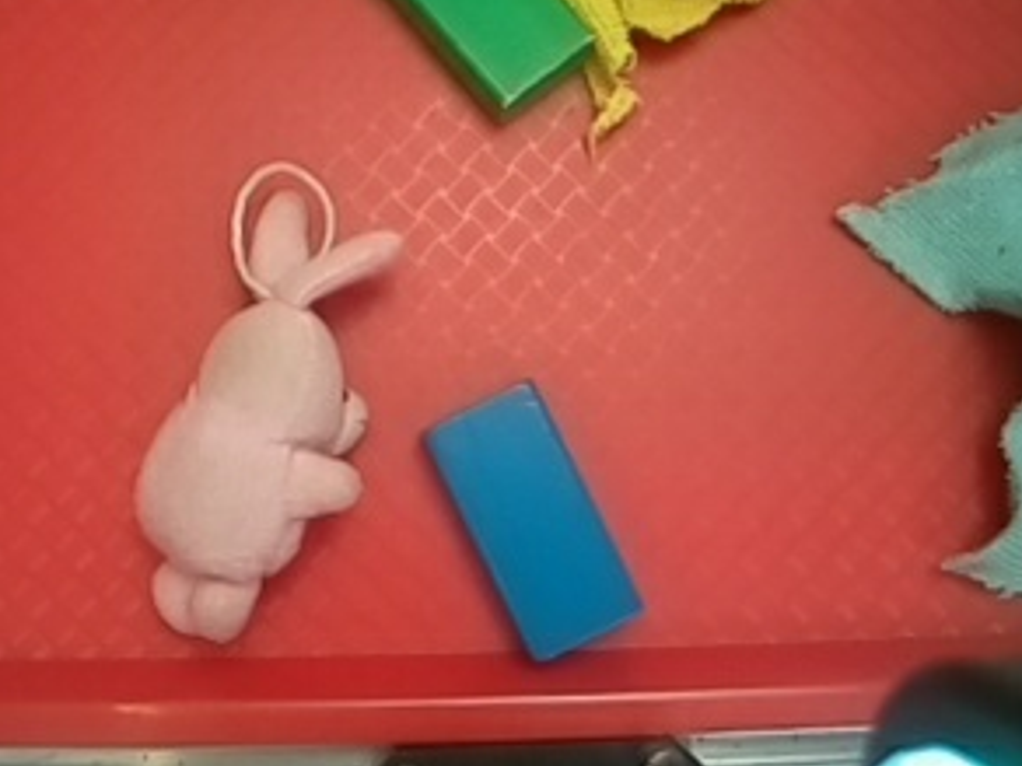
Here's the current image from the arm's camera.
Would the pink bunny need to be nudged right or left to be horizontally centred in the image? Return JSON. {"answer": "right"}
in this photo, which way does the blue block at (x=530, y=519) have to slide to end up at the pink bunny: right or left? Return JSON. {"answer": "left"}
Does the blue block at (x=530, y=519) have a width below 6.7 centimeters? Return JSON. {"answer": true}
